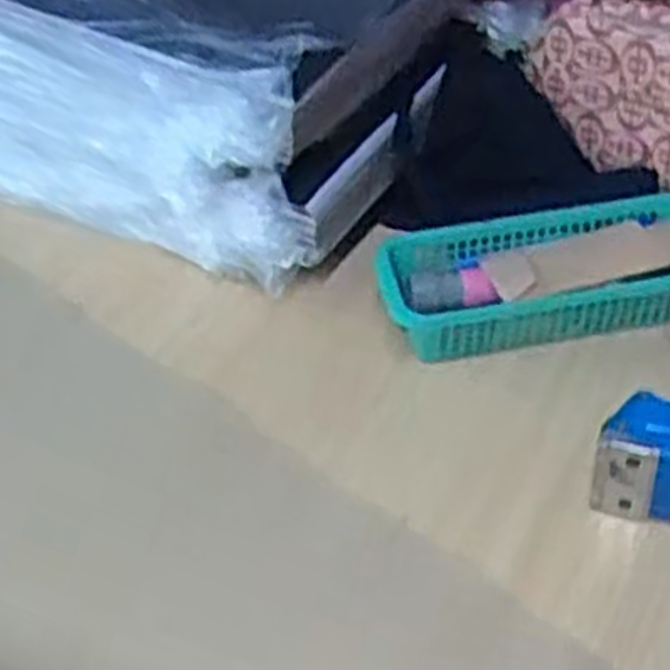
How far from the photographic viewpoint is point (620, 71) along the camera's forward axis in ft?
2.53

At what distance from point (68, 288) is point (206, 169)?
0.515ft

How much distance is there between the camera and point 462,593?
24.07 inches

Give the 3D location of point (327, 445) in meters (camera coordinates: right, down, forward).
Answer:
(-0.005, 0.069, 0.717)

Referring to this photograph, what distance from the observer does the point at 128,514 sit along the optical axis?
64.6 cm

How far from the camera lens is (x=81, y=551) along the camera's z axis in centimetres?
62.4

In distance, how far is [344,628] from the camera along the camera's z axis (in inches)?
23.79

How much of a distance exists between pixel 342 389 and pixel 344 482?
6.8cm

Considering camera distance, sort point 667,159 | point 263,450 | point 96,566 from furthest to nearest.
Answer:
point 667,159 > point 263,450 > point 96,566

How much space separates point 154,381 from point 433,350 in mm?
178

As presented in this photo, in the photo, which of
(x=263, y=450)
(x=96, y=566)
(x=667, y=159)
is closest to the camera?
(x=96, y=566)

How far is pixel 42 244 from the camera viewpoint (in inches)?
33.29

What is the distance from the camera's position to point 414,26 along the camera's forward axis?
2.702ft

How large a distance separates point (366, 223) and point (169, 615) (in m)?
0.38

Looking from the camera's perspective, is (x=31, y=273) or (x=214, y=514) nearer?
(x=214, y=514)

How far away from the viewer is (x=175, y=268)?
32.48 inches

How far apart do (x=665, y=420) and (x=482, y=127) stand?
308 millimetres

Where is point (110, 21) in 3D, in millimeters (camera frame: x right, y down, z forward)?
(-152, -212, 778)

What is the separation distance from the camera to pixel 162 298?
0.81m

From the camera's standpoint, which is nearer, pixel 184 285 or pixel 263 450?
pixel 263 450

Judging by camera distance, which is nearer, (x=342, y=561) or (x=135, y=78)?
(x=342, y=561)

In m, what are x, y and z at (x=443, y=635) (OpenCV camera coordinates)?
(0.057, 0.157, 0.597)

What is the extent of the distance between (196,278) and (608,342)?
29.1 centimetres
